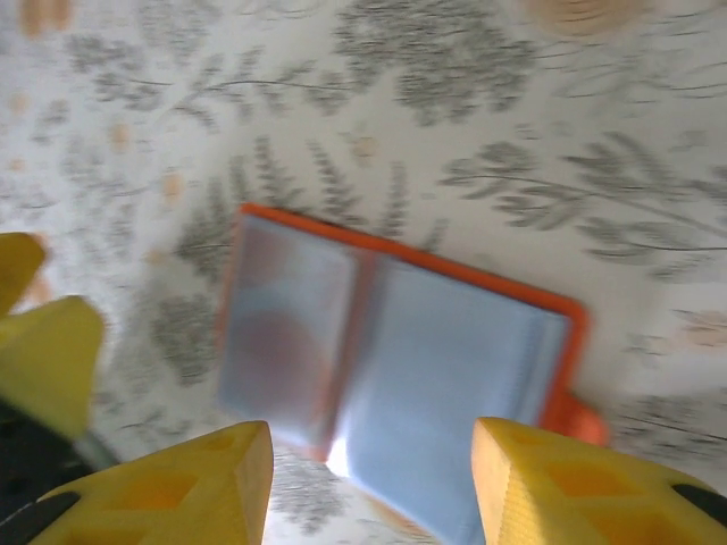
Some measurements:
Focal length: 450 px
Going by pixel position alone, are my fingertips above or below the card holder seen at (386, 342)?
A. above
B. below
B
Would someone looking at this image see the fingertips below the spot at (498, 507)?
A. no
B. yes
A
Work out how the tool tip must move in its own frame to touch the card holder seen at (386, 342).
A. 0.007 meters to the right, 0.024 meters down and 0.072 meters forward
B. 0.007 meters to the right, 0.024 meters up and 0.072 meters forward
A
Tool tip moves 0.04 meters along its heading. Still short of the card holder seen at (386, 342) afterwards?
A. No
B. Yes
B
